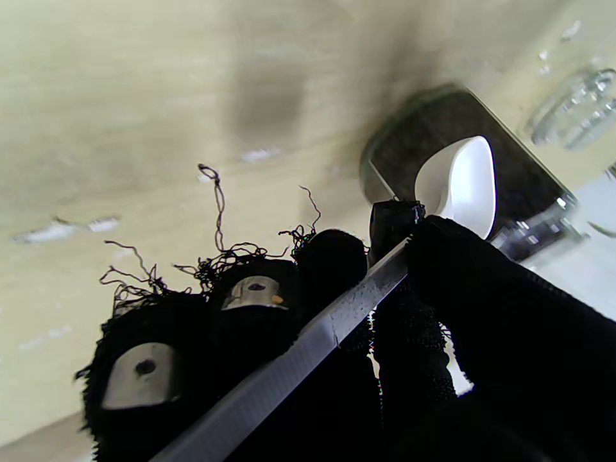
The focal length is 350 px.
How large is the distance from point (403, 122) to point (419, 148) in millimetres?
26

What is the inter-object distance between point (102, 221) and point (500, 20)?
28.4 centimetres

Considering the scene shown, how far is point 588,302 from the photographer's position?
60.7 cm

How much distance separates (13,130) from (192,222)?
0.117 metres

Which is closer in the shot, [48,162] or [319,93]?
[48,162]

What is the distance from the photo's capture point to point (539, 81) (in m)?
0.308

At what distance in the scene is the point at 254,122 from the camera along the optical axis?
0.675ft

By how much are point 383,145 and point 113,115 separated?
0.173 meters

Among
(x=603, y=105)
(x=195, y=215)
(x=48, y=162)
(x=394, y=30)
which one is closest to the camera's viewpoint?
(x=48, y=162)

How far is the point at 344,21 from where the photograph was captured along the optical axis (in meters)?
0.176

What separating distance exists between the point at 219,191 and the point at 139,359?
18.7 cm

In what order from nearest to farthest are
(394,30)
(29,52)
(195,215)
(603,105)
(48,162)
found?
(29,52)
(48,162)
(394,30)
(195,215)
(603,105)

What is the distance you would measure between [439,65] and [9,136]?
0.788ft

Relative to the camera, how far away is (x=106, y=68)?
14.9 centimetres

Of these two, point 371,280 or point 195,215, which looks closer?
point 371,280

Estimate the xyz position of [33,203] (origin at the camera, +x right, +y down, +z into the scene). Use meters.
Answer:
(-0.139, -0.014, 0.187)

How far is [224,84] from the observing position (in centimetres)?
17.8

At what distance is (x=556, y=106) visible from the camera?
0.334 metres

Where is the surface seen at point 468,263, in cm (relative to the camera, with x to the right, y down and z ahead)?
(3.7, 0.7, 7.8)

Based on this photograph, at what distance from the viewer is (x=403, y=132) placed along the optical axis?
0.250 meters

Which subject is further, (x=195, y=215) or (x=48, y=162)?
(x=195, y=215)

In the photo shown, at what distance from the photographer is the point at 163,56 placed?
15.4cm

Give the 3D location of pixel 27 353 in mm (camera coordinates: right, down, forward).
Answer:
(-229, 101, 301)
